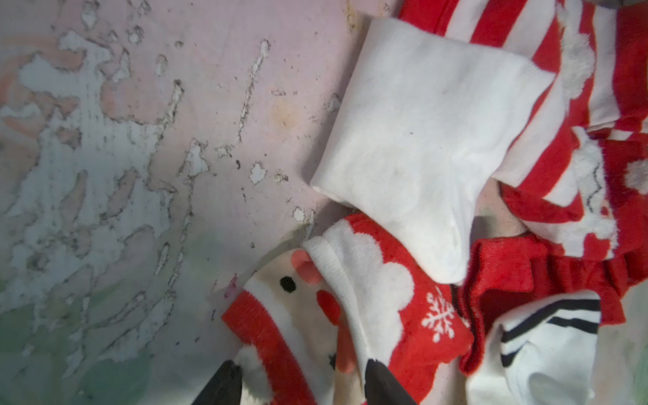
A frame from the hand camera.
Operator: distance camera pixel (238, 135)
Give it in centimeters. Number only.
Robot: 10.1
Operator: How far back from the lens is pixel (79, 280) in centimeters? Number only.
Robot: 7.9
Operator: Give me the range from the camera to pixel (469, 142). Give it in centimeters. Number only.
Robot: 11.3
Operator: What's the depth of pixel (353, 230) in this frame in centimeters? Number only.
Robot: 10.6
Operator: What's the distance to pixel (158, 347) from the camera position in centimeters? Number only.
Robot: 8.9
Operator: what depth is pixel (340, 140) at
Give it in centimeters. Number only.
Robot: 10.5
Operator: What's the z-distance of pixel (478, 168) from the camera in centimeters? Number only.
Robot: 11.9
